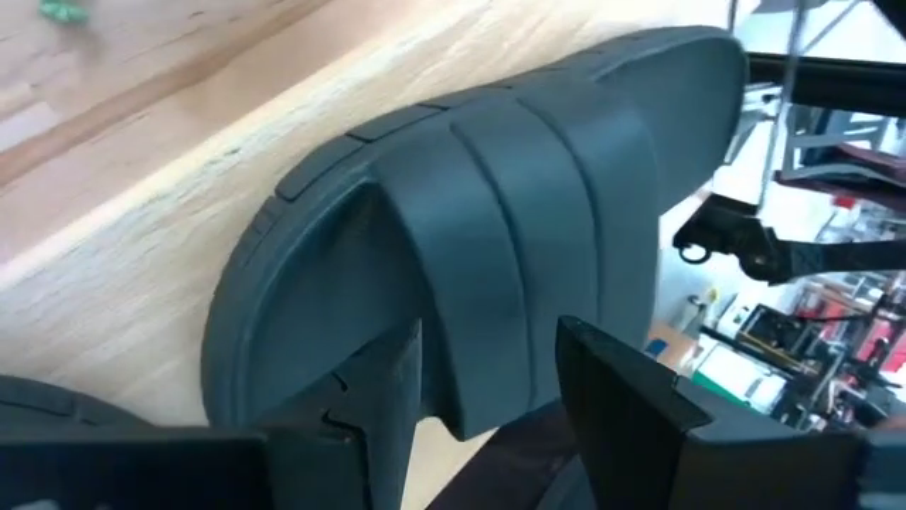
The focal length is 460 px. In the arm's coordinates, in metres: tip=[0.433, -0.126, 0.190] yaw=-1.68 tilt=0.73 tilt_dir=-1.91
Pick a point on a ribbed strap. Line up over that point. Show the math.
Ribbed strap: at (527, 269)
Going straight down, the gripper lands at: (360, 247)
Error right in the image: about 0.025 m
Error up in the image: about 0.003 m
Image right, in the arm's axes = (cos(yaw), sin(yaw)) = (cos(-1.68), sin(-1.68)) = (-0.109, -0.994)
Image up, in the arm's axes = (-sin(yaw), cos(yaw)) = (0.994, -0.109)
Move = error right * image right + error up * image up = 0.025 * (-0.109, -0.994) + 0.003 * (0.994, -0.109) = (0.000, -0.025) m
Target = tip + move = (0.433, -0.126) + (0.000, -0.025) = (0.433, -0.151) m
Length of the move = sqrt(0.000^2 + (-0.025)^2) = 0.025 m
Lined up already (within 0.02 m)? 0.025 >= 0.02, so no
